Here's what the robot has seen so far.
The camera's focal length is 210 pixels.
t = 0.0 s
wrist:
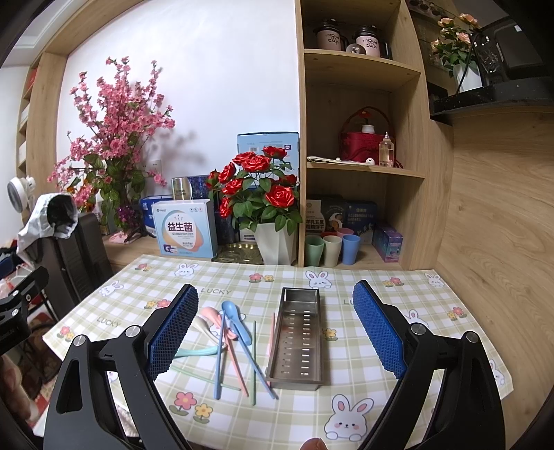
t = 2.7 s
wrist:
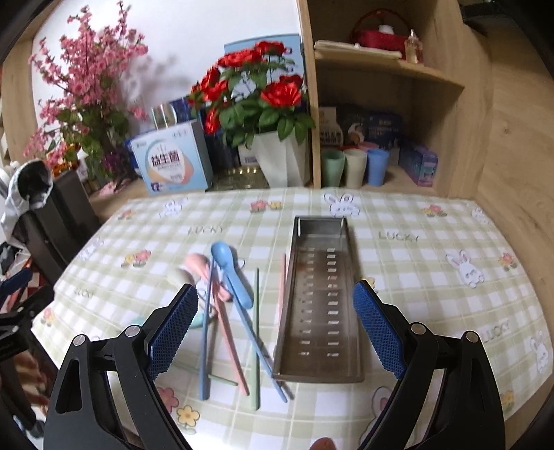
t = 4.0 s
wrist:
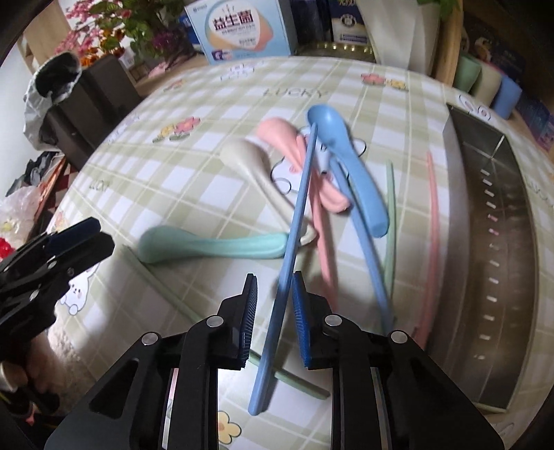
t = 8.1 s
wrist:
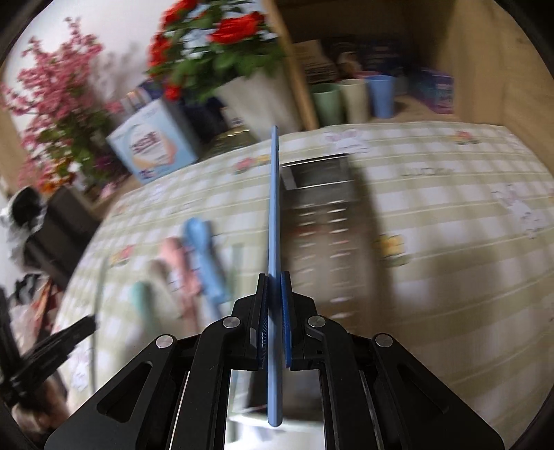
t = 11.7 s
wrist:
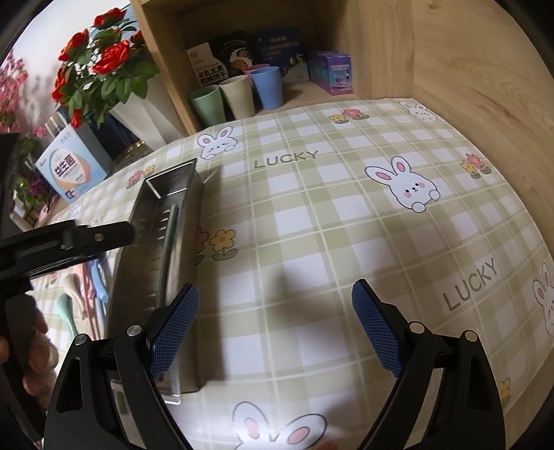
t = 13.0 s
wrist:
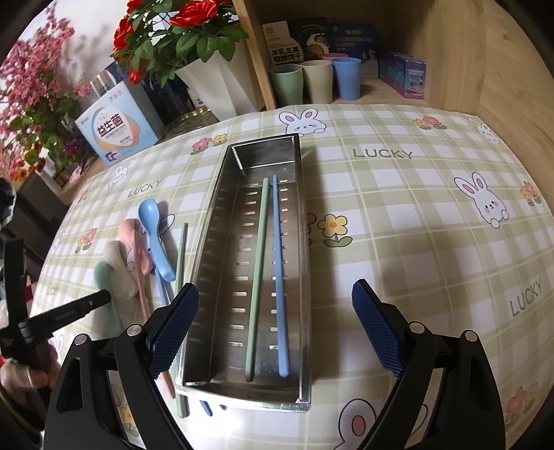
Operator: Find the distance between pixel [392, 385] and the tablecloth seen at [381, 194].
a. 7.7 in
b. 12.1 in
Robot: a. 7.7 in
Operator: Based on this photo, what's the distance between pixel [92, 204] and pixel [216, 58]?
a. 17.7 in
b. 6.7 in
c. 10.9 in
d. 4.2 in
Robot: a. 17.7 in
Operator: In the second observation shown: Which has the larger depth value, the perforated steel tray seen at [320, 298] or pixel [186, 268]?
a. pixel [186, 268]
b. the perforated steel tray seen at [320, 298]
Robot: a. pixel [186, 268]
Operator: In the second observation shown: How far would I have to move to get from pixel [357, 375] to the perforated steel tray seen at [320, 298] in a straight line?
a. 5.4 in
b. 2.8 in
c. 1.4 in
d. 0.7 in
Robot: a. 5.4 in
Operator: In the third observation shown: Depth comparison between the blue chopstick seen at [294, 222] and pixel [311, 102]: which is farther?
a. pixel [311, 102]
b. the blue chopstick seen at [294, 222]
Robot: a. pixel [311, 102]
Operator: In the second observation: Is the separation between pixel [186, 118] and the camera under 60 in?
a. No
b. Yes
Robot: b. Yes
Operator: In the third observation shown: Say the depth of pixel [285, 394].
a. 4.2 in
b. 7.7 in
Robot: a. 4.2 in
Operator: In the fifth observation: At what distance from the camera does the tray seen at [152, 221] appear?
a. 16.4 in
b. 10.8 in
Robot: b. 10.8 in
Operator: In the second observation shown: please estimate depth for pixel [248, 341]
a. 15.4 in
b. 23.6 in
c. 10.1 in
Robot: c. 10.1 in
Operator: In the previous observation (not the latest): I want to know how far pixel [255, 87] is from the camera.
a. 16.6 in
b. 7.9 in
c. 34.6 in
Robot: a. 16.6 in
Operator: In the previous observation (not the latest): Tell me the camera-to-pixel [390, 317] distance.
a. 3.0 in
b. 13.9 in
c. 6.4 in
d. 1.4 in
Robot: a. 3.0 in
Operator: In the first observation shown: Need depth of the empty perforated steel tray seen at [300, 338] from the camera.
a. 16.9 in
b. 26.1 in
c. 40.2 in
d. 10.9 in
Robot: a. 16.9 in
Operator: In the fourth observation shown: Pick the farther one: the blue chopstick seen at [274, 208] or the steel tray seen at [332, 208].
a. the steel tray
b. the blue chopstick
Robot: a. the steel tray
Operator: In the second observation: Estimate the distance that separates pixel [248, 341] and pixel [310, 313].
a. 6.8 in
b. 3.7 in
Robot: b. 3.7 in
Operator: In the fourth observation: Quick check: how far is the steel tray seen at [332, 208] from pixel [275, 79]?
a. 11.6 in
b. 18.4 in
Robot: a. 11.6 in
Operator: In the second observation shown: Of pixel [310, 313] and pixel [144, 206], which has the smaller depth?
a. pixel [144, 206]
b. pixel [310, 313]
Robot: b. pixel [310, 313]
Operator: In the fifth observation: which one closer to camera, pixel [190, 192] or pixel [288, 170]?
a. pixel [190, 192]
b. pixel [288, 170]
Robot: a. pixel [190, 192]
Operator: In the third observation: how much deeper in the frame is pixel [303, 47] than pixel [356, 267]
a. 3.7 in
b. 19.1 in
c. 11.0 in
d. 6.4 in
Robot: c. 11.0 in
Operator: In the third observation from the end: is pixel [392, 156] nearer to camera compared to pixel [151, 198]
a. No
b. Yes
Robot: b. Yes
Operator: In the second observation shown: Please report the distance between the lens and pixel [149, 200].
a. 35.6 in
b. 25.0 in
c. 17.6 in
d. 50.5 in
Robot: b. 25.0 in
